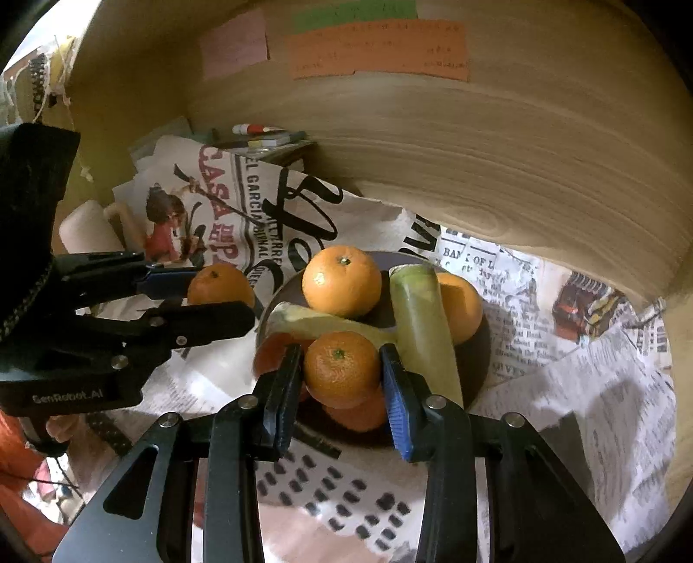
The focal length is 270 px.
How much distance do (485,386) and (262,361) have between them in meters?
0.171

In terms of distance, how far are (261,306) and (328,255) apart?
92 mm

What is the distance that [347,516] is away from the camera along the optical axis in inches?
4.90

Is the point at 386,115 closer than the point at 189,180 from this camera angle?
Yes

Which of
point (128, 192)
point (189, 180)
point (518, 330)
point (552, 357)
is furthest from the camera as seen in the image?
point (128, 192)

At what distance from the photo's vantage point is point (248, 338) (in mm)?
236

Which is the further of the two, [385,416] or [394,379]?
[385,416]

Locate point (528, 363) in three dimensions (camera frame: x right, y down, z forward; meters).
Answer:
(0.173, 0.070, 0.194)

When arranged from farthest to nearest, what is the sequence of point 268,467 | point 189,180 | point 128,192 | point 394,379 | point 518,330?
point 128,192 → point 189,180 → point 518,330 → point 268,467 → point 394,379

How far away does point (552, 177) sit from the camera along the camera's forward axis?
18.1 cm

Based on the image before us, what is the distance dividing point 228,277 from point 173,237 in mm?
255

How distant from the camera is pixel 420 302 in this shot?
0.155m

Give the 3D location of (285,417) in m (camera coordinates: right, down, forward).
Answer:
(-0.017, 0.041, 0.076)

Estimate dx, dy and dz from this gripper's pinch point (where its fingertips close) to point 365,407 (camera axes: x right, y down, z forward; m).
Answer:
(0.014, 0.031, 0.010)

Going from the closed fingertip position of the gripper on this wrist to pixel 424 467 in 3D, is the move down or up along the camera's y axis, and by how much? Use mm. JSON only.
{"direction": "down", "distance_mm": 85}

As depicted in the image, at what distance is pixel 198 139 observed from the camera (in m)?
0.370

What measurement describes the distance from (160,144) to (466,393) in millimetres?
441

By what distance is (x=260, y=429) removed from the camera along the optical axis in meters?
0.069

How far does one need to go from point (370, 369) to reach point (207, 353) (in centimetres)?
18.7

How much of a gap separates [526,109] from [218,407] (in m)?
0.373

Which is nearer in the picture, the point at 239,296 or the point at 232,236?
the point at 239,296

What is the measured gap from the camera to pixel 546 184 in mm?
189

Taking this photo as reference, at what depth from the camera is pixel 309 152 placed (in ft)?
1.032

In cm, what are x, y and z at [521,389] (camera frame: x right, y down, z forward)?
(15.1, 8.5, 17.2)

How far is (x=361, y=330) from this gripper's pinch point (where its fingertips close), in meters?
0.059

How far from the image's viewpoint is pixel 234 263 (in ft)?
1.031

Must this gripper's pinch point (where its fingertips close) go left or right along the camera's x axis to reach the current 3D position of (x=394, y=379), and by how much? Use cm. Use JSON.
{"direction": "right", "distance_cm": 1.9}
